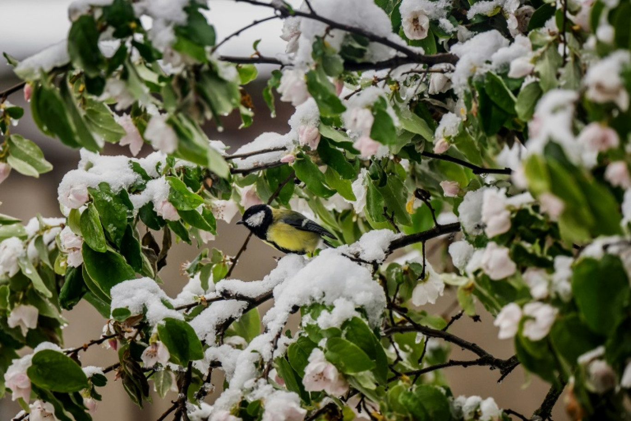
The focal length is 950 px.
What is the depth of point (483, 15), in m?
0.90
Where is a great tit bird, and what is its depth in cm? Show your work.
Pixel: (284, 230)
Endpoints: (243, 216), (330, 243)
Span in pixels = √((330 − 243)² + (243 − 216)²) = 91 px
Physical span ≈ 11.5 cm
Depth = focal length × physical span / span in pixels = 950 × 11.5 / 91 = 120.1 cm
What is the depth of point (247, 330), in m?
1.00
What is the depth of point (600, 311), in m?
0.60
